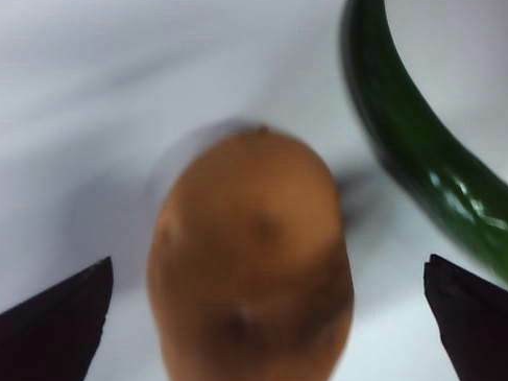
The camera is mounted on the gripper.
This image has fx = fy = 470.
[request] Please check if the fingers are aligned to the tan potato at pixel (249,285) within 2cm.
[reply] Yes.
